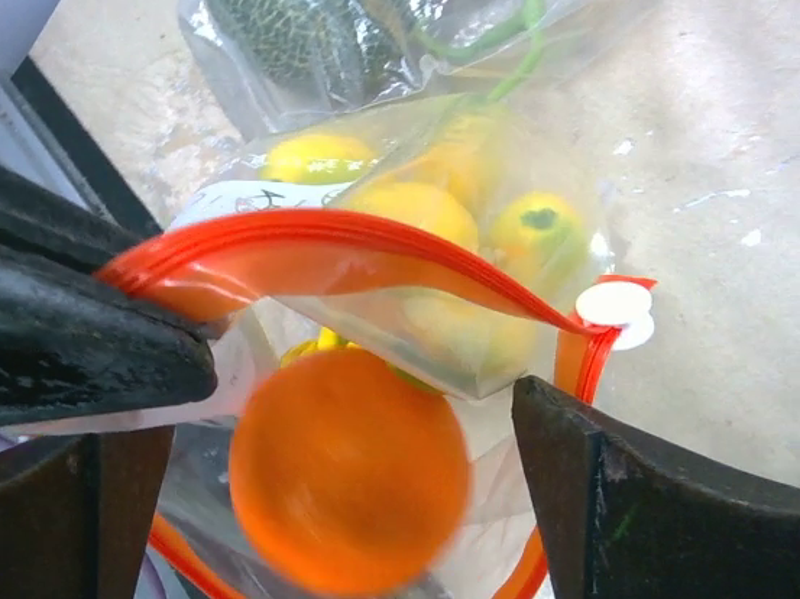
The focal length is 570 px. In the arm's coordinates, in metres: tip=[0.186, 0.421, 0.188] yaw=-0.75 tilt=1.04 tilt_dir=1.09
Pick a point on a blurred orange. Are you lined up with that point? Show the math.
Blurred orange: pixel (349, 473)
Going straight down, the gripper lands at: (343, 389)
Offset right in the picture ≈ 0.003 m
Offset up in the picture ≈ -0.021 m
Picture right, in the arm's axes = (cos(yaw), sin(yaw)) = (cos(-0.75), sin(-0.75)) = (0.732, -0.682)
Picture up, in the arm's axes = (-sin(yaw), cos(yaw)) = (0.682, 0.732)
Move = offset right * picture right + offset up * picture up = 0.003 * (0.732, -0.682) + (-0.021) * (0.682, 0.732) = (-0.012, -0.017) m
Goal = tip + move = (0.186, 0.421) + (-0.012, -0.017) = (0.174, 0.404) m
Distance to move = sqrt((-0.012)^2 + (-0.017)^2) = 0.021 m
Lined up (within 0.02 m)? 0.021 >= 0.02, so no
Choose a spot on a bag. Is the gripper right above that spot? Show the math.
Bag: pixel (339, 235)
Going straight down, the gripper lands at: (343, 389)
Offset right in the picture ≈ 0.035 m
Offset up in the picture ≈ 0.020 m
Picture right, in the arm's axes = (cos(yaw), sin(yaw)) = (cos(-0.75), sin(-0.75)) = (0.732, -0.682)
Picture up, in the arm's axes = (-sin(yaw), cos(yaw)) = (0.682, 0.732)
Move = offset right * picture right + offset up * picture up = 0.035 * (0.732, -0.682) + 0.020 * (0.682, 0.732) = (0.039, -0.009) m
Goal = tip + move = (0.186, 0.421) + (0.039, -0.009) = (0.225, 0.412) m
Distance to move = sqrt(0.039^2 + (-0.009)^2) = 0.040 m
Lined up (within 0.02 m)? 0.040 >= 0.02, so no
